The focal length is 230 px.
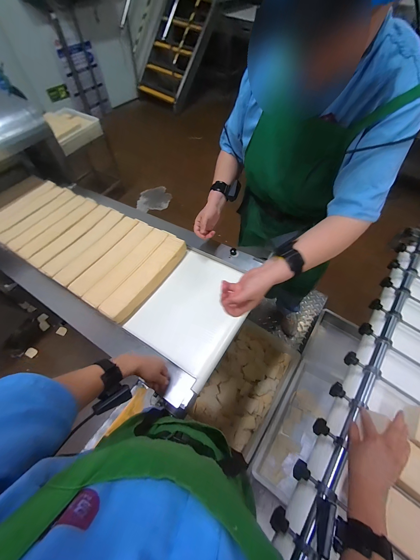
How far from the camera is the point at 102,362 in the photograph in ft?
1.487

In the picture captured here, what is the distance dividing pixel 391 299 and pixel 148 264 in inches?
31.00

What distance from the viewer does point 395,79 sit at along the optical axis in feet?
1.374

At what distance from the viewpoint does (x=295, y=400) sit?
4.719 feet

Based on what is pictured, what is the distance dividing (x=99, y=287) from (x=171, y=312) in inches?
10.34

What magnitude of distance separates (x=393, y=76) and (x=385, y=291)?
0.590m

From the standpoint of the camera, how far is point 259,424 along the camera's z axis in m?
1.225

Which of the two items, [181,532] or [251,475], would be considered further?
[251,475]

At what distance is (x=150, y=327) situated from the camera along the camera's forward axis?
2.757 ft

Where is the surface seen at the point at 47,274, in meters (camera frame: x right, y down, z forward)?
(-0.572, -0.019, 0.799)

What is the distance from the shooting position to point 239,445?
1.199m

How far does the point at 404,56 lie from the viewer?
425mm

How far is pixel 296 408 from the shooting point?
55.62 inches

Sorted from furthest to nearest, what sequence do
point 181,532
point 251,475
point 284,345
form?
1. point 284,345
2. point 251,475
3. point 181,532

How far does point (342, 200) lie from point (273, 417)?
3.850 ft

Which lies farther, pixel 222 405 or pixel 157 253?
pixel 222 405

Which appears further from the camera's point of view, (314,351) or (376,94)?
(314,351)

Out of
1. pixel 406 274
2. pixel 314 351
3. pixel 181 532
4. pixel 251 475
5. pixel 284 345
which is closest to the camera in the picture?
pixel 181 532

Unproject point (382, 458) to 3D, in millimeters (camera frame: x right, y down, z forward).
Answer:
(308, 319, 405)

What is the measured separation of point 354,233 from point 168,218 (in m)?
2.217

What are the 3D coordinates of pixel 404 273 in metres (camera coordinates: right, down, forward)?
(0.621, -0.020, 0.725)

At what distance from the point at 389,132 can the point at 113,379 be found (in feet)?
2.335

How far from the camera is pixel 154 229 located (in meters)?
0.883
